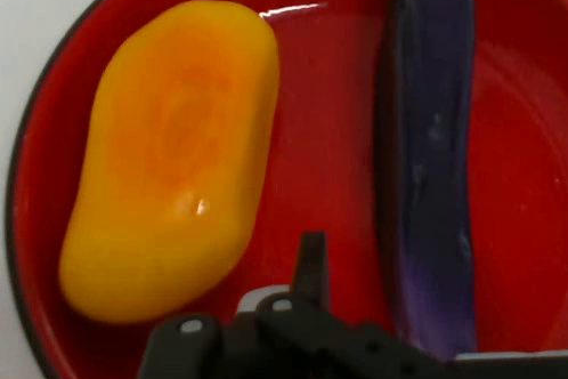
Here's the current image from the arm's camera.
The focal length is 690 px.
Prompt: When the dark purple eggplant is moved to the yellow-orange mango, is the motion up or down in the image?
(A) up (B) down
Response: B

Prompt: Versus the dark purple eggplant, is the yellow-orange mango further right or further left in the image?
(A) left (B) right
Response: A

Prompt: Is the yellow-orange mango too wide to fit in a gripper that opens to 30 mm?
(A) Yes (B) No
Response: A

